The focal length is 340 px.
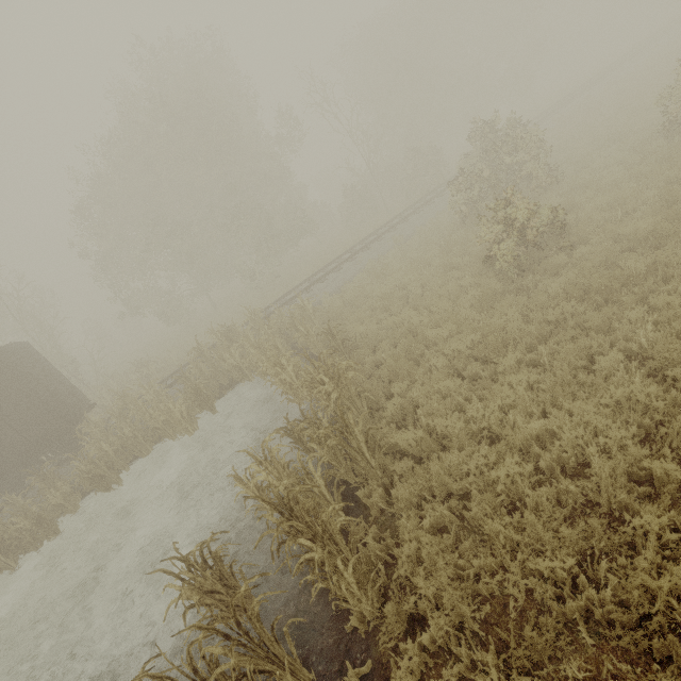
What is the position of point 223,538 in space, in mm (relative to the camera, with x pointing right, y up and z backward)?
(-2486, -4234, -7266)

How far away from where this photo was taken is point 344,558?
4.57 metres

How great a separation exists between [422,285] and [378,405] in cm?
581

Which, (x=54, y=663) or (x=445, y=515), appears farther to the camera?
(x=54, y=663)

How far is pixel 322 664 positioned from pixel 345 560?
4.22ft

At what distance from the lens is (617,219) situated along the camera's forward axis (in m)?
9.20

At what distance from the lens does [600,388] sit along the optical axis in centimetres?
532

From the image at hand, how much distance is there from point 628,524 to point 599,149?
1616 cm

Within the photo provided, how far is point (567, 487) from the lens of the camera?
4.46 metres

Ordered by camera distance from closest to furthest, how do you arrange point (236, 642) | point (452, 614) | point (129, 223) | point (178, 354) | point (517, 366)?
1. point (236, 642)
2. point (452, 614)
3. point (517, 366)
4. point (178, 354)
5. point (129, 223)

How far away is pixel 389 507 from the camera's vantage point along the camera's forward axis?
577 cm

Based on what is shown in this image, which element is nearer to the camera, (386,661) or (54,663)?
(386,661)

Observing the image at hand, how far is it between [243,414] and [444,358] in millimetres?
7150

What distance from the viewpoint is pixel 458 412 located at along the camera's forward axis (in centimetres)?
664

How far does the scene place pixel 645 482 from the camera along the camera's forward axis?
14.0 feet

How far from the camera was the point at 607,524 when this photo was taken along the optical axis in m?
4.11

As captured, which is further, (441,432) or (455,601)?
(441,432)

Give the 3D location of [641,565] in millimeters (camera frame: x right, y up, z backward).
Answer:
(3050, -2284, -3455)

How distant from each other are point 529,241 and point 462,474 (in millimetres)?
6652

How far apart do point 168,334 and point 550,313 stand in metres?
30.5

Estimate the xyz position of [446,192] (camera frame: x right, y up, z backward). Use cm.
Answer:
(642, 900, -2064)

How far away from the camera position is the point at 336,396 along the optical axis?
24.1 ft

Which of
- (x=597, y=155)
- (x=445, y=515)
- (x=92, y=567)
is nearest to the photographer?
(x=445, y=515)
